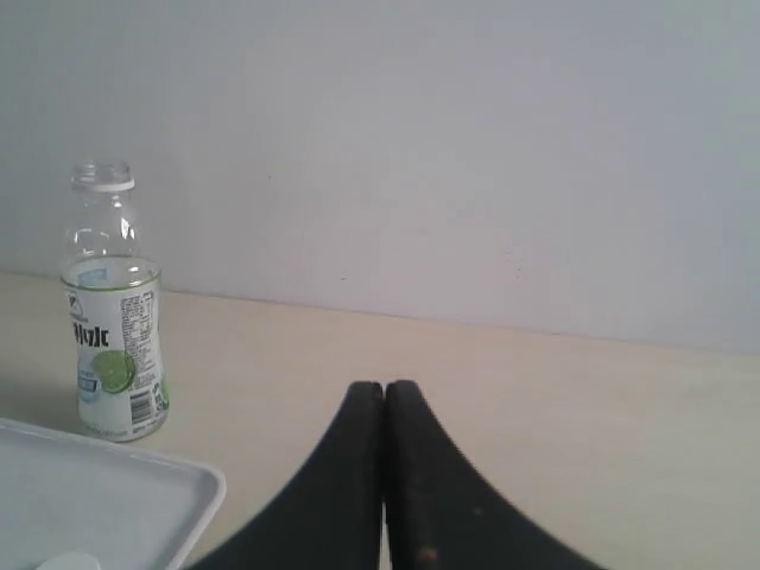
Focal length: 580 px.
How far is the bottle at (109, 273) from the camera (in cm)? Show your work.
Real size ≈ 22.0 cm
Endpoints: (102, 162), (121, 440)
Size in the image = sqrt((121 - 102)^2 + (440 - 162)^2) = 279 px
Distance = focal length * real size / size in the image = 580 * 22.0 / 279 = 45.7 cm
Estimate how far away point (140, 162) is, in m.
0.69
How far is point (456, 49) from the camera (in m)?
0.60
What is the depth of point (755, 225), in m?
0.63
